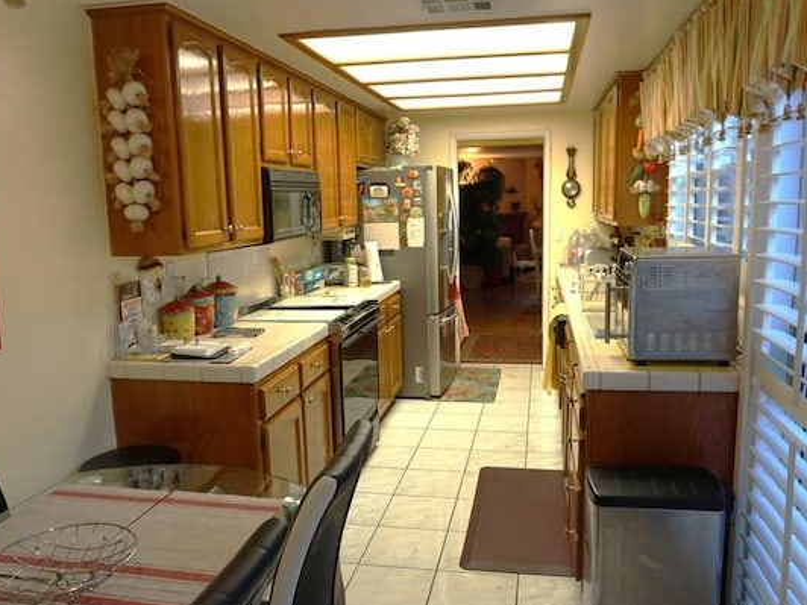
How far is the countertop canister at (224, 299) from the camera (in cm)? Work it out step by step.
Edge pixels: (218, 275), (228, 328)
Actual size ≈ 27.0 cm
Apparent size = √((228 - 218)² + (328 - 275)²) = 54 px
Focal length ≈ 660 px
Depth = focal length · actual size / apparent size = 660 · 27.0 / 54 = 330.0 cm
